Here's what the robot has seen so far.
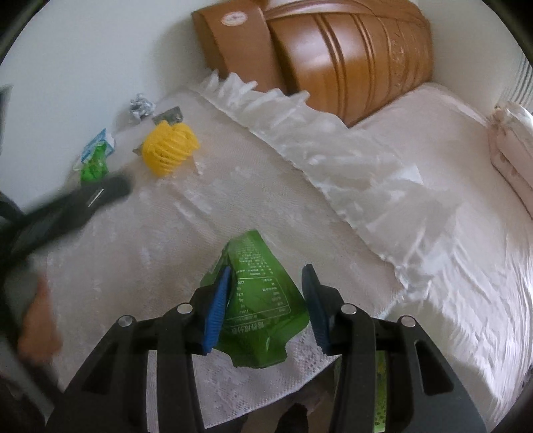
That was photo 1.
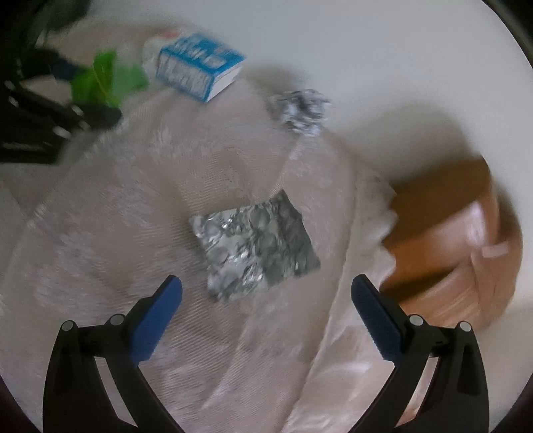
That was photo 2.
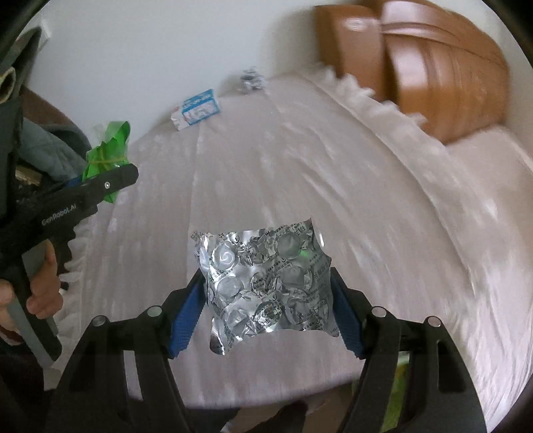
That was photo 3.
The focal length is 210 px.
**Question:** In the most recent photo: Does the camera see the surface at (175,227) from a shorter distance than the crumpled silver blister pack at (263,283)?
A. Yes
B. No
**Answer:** B. No

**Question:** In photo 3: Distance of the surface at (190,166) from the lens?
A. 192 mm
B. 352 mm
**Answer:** B. 352 mm

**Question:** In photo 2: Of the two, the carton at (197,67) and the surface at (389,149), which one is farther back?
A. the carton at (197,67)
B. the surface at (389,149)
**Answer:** B. the surface at (389,149)

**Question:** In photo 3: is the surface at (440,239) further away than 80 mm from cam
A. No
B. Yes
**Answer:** B. Yes

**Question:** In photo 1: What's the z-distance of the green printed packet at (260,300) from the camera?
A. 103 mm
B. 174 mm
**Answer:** A. 103 mm

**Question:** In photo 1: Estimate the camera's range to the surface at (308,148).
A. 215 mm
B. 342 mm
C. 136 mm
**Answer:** A. 215 mm

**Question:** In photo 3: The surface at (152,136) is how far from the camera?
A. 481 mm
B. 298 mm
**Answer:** A. 481 mm

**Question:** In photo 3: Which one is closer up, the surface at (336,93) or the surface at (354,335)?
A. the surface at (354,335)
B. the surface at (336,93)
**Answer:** A. the surface at (354,335)

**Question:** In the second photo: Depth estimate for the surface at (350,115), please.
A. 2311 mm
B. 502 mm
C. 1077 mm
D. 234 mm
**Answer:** D. 234 mm

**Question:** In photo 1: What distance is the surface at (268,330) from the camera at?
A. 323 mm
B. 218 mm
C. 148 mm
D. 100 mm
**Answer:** D. 100 mm

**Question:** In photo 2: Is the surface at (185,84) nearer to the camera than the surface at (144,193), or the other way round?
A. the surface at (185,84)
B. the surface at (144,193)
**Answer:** B. the surface at (144,193)

